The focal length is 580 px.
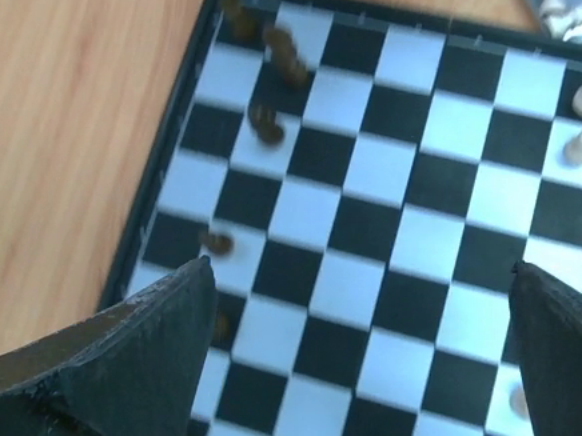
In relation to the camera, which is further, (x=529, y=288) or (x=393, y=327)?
(x=393, y=327)

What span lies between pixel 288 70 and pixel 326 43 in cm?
3.8

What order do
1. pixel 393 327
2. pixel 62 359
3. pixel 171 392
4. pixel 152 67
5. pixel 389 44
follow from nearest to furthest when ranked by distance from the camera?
pixel 62 359 → pixel 171 392 → pixel 393 327 → pixel 389 44 → pixel 152 67

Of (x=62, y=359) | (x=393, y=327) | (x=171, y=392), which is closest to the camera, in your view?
(x=62, y=359)

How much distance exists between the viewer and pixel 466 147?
32.3 cm

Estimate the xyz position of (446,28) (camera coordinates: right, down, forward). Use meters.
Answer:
(0.094, -0.115, 0.339)

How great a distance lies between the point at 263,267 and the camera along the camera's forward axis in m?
0.336

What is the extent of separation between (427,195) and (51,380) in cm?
26.9

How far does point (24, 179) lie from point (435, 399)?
298 millimetres

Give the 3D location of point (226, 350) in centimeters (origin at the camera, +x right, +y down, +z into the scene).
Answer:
(-3.5, 7.4, 33.3)

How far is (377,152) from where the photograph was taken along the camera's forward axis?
1.096 feet

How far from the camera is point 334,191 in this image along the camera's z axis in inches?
13.21

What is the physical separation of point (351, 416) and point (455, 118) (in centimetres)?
17.8

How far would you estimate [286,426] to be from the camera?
1.043ft

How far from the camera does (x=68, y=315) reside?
0.380m

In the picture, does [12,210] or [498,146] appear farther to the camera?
[12,210]

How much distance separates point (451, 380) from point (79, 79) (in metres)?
0.311

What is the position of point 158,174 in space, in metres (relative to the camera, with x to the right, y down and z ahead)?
(-0.079, -0.027, 0.362)

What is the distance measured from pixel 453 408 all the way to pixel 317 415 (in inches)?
2.89

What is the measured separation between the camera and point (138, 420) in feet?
0.332

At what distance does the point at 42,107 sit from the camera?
413mm

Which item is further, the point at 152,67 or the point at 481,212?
the point at 152,67

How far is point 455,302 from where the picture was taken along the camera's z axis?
1.014ft
